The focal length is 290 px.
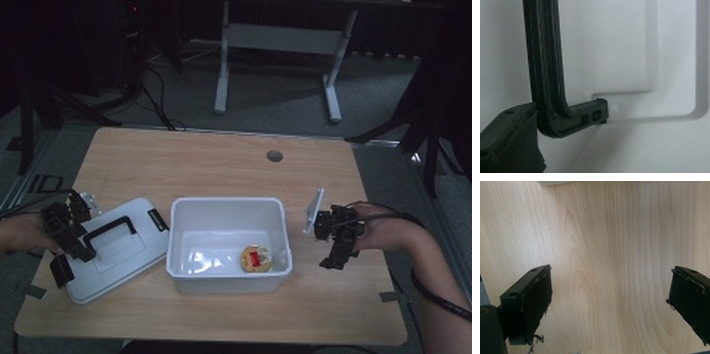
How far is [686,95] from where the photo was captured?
149mm

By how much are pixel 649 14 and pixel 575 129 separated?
0.07m

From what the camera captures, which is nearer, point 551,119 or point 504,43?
point 551,119

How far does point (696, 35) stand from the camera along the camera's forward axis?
14.7 centimetres

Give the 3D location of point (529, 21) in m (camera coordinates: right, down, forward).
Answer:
(-0.019, -0.019, 0.089)

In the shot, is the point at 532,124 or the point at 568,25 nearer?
the point at 532,124

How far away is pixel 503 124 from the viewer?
0.272 ft

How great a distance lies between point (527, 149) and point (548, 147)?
62 millimetres

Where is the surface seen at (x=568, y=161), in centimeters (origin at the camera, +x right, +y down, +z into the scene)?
(-1.4, 3.9, 14.7)

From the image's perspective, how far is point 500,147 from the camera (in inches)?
2.80

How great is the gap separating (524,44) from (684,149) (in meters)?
0.10

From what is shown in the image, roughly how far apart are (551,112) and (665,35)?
80mm

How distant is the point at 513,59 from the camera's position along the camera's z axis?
0.15 m

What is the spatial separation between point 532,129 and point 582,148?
61 millimetres

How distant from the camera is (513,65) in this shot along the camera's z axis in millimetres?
146

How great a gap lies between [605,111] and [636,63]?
2.9 cm

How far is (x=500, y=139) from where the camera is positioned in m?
0.07

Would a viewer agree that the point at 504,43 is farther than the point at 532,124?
Yes

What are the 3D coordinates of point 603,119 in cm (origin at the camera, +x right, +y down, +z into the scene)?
(0.4, 1.6, 14.2)

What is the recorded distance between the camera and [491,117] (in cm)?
14.7

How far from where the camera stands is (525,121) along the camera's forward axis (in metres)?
0.09
